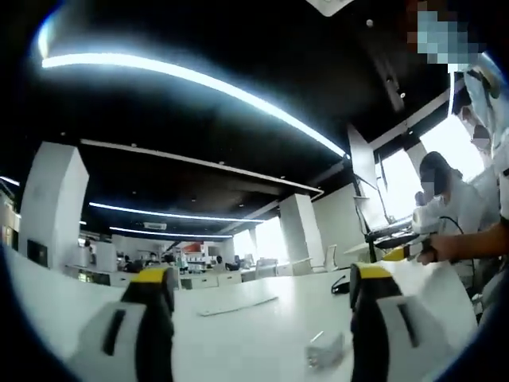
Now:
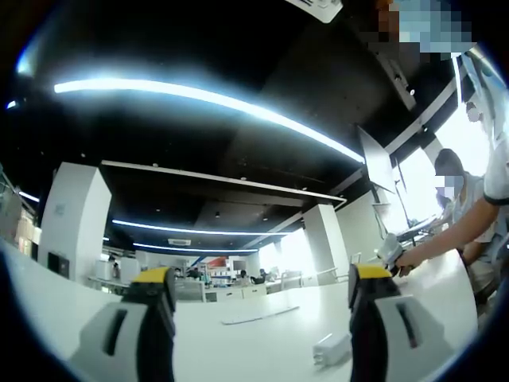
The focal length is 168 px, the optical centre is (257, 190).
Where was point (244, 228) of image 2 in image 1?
[220, 213]
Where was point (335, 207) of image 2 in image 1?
[311, 198]
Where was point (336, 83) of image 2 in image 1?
[327, 77]
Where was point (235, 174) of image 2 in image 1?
[215, 158]
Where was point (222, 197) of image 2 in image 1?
[200, 182]
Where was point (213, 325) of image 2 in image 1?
[191, 316]
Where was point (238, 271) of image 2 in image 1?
[213, 257]
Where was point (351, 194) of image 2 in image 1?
[329, 186]
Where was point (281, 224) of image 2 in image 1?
[256, 211]
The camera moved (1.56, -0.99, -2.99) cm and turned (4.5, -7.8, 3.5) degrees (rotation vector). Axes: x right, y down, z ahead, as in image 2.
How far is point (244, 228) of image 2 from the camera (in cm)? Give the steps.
In image 1: (220, 213)
Lens distortion: small
Corrected for the turn = (220, 213) rotated by (-4.5, 7.8, -3.5) degrees = (245, 228)
Disparity in x = 245 − 244 = 1 px, too small to triangulate
Depth by eye ≈ 584.1 cm
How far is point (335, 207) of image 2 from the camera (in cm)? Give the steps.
In image 1: (311, 198)
Lens distortion: too large to triangulate
Depth by eye ≈ 512.3 cm
